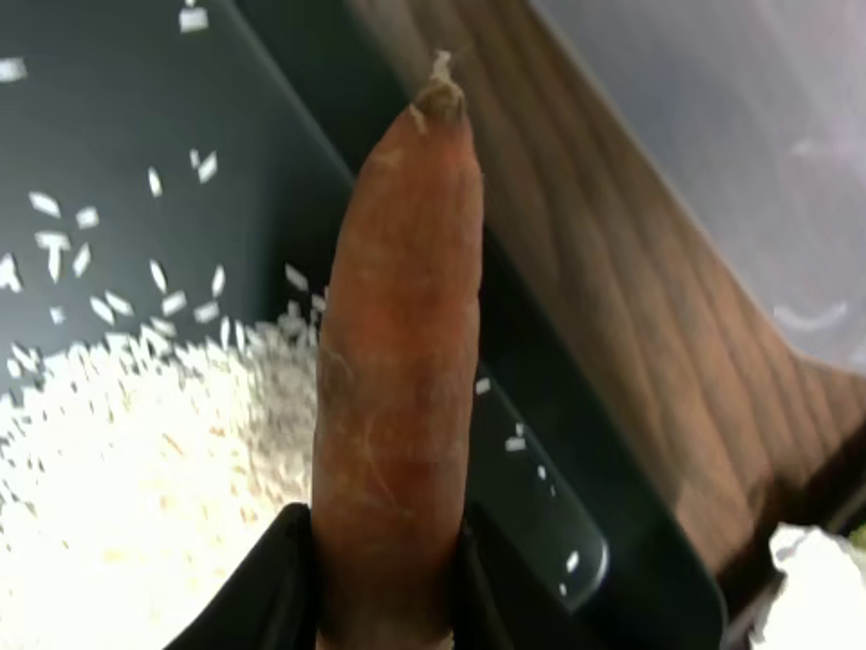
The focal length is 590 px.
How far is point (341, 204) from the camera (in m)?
0.154
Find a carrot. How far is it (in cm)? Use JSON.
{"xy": [399, 325], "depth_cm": 7.1}
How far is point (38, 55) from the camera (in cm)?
12.9
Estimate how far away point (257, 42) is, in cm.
14.0
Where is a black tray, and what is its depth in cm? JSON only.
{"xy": [136, 92], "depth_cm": 13.6}
